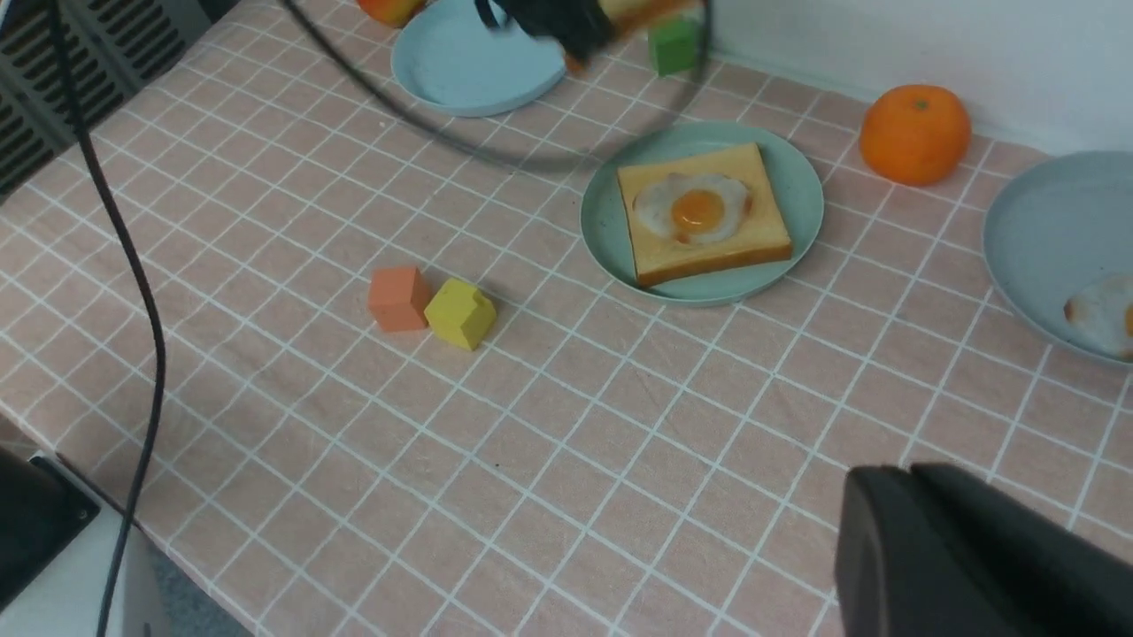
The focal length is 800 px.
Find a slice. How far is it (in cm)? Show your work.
Location: (670, 259)
Endpoints: (629, 228), (774, 201)
Span in the image = sqrt((774 - 629)^2 + (228 - 201)^2) = 147 px
Actual span: about 11.1 cm
Distance = focal length * actual span / span in the image = 800 * 11.1 / 147 = 60.4 cm
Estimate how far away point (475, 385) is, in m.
0.59
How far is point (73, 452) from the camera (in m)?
0.61
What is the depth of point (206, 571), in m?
0.54
